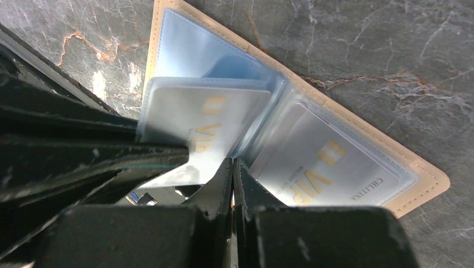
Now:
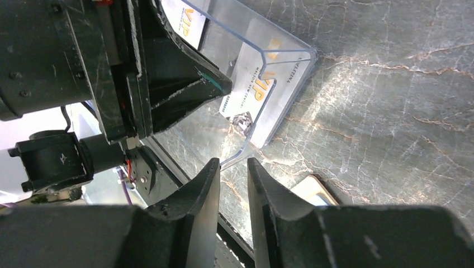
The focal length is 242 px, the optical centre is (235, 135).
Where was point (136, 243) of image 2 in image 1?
on the gripper
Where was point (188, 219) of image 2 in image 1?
on the gripper
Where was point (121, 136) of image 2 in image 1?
moved
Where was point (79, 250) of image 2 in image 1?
on the gripper
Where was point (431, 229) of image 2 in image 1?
on the gripper
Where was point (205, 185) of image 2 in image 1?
on the gripper
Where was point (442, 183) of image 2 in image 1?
out of view
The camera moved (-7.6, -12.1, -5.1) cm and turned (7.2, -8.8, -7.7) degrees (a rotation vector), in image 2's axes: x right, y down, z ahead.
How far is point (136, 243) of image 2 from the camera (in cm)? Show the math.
Same point in image 1: it moves with the camera, so can't triangulate
Depth ≈ 3.6 cm
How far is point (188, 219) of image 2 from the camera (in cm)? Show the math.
Same point in image 1: it moves with the camera, so can't triangulate
Depth ≈ 5.9 cm
